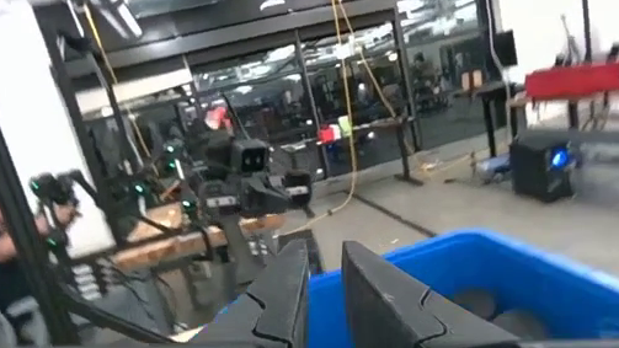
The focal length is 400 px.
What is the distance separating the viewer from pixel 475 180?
4585mm

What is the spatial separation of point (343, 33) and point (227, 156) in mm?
5063

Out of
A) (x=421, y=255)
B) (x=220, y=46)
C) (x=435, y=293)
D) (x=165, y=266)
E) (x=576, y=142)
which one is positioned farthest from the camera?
(x=220, y=46)

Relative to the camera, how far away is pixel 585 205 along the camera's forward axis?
3.305 meters

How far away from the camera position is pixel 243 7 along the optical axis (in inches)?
202.27

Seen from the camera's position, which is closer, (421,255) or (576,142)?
(421,255)

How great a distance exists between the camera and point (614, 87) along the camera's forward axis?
10.016ft

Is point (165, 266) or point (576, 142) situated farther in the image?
point (576, 142)

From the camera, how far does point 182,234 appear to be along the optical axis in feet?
6.233

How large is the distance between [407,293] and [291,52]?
545.8 cm

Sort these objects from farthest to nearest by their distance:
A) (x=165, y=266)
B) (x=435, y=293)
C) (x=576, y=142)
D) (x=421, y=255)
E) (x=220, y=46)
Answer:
(x=220, y=46), (x=576, y=142), (x=165, y=266), (x=421, y=255), (x=435, y=293)

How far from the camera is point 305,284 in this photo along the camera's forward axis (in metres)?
0.082

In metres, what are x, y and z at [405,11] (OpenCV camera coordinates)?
(1.254, -2.130, 5.362)

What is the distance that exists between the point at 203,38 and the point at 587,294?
208.34 inches

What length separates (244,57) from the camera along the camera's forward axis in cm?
522.3

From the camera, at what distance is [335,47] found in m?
5.343

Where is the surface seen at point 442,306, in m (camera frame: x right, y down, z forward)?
(0.023, 0.023, 0.069)

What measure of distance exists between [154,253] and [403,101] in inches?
174.85

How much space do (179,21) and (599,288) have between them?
17.814 ft

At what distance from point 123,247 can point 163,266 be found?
254 mm

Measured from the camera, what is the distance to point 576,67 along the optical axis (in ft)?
10.522

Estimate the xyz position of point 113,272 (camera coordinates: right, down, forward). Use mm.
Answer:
(-938, 471, 1860)

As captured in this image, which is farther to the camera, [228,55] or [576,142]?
[228,55]
